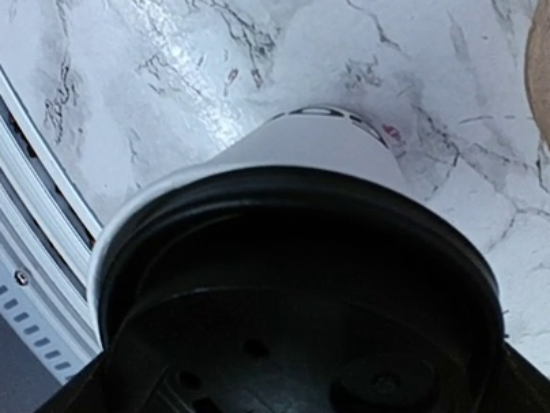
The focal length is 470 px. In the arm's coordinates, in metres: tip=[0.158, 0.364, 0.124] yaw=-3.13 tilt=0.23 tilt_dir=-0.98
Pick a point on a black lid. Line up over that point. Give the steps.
Black lid: at (297, 318)
Going straight down, the gripper lands at: (304, 376)
Offset right in the image ~ 0.001 m
Offset up in the image ~ 0.031 m
Image right, in the arm's axes = (cos(yaw), sin(yaw)) = (cos(-3.13), sin(-3.13)) = (-1.000, -0.012)
Image up, in the arm's axes = (-sin(yaw), cos(yaw)) = (0.012, -1.000)
Move = offset right * image right + offset up * image up = 0.001 * (-1.000, -0.012) + 0.031 * (0.012, -1.000) = (-0.001, -0.031) m
New position = tip + move = (0.158, 0.364) + (-0.001, -0.031) = (0.157, 0.333) m
Length of the move = sqrt((-0.001)**2 + (-0.031)**2) = 0.031 m
Lined up before moving (within 0.02 m)? 0.031 >= 0.02, so no
